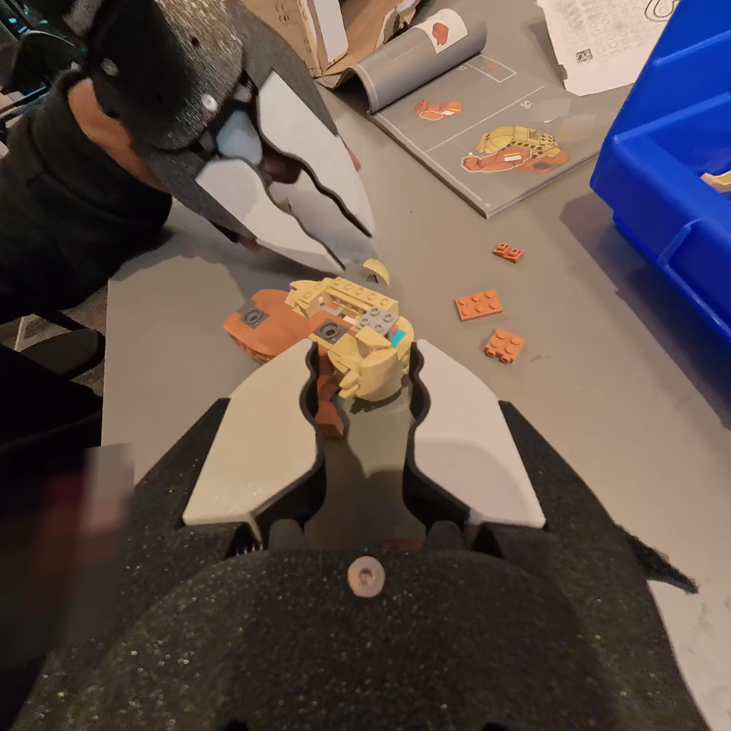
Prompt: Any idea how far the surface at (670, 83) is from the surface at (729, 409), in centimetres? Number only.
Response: 14.6

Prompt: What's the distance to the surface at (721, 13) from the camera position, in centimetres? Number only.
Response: 11.8

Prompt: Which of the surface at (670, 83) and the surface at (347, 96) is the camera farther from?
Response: surface at (347, 96)

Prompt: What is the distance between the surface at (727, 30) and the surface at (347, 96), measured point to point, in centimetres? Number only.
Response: 31.9

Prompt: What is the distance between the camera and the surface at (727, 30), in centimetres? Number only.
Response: 12.3

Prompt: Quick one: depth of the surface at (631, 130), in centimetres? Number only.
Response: 14.8

